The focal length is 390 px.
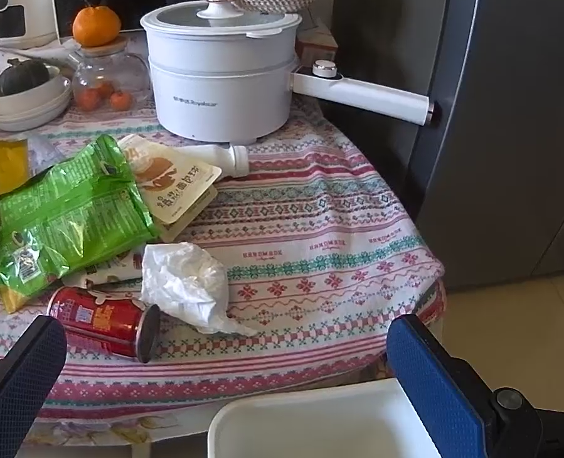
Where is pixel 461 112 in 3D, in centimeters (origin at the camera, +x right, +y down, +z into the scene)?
(24.5, -15.0, 46.3)

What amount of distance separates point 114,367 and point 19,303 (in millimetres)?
119

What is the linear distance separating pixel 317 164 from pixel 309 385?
11.52 inches

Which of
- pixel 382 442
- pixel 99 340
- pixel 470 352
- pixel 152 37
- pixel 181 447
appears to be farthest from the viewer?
pixel 470 352

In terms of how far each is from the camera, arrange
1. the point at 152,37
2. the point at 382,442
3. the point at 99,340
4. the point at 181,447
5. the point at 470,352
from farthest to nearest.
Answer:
the point at 470,352 > the point at 181,447 > the point at 152,37 > the point at 382,442 > the point at 99,340

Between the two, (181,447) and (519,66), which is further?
(181,447)

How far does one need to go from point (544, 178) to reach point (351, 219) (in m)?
0.426

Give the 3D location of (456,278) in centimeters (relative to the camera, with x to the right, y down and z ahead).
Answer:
(35.3, 10.1, 72.0)

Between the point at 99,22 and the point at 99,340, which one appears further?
the point at 99,22

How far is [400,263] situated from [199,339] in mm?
211

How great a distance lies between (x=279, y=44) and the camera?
0.469 m

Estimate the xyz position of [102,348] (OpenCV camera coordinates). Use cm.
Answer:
(-13.8, 9.6, 26.9)

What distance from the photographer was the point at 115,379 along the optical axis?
0.916 ft

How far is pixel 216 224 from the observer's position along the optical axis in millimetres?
427

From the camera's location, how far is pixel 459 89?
0.445m

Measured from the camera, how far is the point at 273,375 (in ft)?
1.024

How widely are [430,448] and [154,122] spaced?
59.7 cm

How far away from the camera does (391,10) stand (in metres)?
0.589

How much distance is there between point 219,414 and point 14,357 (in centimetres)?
27.1

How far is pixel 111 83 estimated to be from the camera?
589 millimetres

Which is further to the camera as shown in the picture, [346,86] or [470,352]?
[470,352]

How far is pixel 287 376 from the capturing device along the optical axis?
317 mm

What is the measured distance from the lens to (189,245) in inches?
13.27
